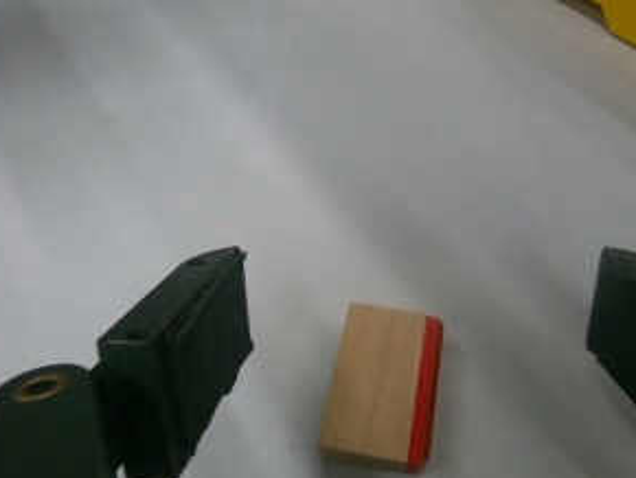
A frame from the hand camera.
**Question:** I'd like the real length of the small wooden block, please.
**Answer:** Approx. 35 mm.

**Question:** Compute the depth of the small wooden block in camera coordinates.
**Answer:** Approx. 103 mm.

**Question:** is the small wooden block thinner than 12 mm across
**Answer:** No.

